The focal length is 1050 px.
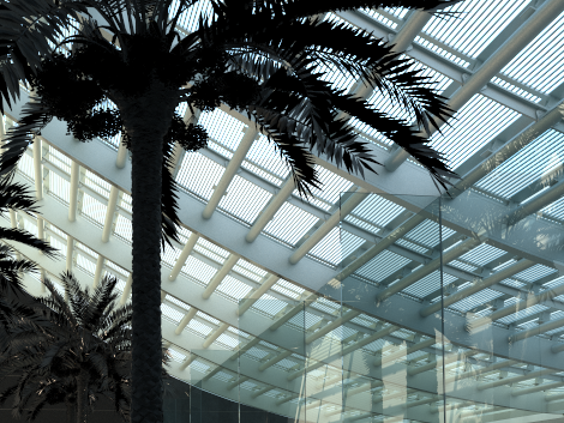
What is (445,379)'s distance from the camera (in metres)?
5.00

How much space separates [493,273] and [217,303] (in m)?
22.1

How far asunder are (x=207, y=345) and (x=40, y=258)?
5743 mm

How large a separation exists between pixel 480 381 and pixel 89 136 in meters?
5.29

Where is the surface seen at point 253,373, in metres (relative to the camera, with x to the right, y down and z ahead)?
(-0.21, 1.20, 7.71)

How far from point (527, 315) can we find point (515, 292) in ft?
0.49

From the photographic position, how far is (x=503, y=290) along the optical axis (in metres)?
4.44

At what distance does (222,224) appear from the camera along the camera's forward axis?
2065 centimetres

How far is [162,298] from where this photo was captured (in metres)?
28.7

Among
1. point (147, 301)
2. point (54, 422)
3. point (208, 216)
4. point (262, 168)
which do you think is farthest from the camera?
point (54, 422)

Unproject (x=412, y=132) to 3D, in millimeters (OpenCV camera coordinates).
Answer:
(1090, -643, 9068)

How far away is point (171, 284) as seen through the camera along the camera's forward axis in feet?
86.3

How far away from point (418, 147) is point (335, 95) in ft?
2.77

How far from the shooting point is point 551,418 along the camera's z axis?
12.9 feet

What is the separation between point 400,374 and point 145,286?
3.64m

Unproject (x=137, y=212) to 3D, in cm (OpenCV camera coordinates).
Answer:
(-116, 2, 842)

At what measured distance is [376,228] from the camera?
515 centimetres

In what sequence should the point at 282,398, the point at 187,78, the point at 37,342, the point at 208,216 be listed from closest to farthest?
the point at 282,398
the point at 187,78
the point at 208,216
the point at 37,342

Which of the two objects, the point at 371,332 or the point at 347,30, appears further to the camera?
the point at 347,30

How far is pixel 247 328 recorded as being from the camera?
7.78 meters

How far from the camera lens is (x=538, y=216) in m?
4.18

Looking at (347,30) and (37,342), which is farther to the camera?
(37,342)
